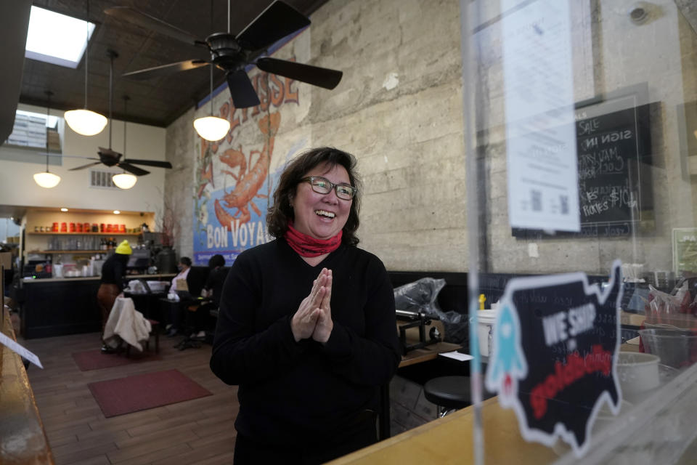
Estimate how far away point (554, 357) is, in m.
0.433
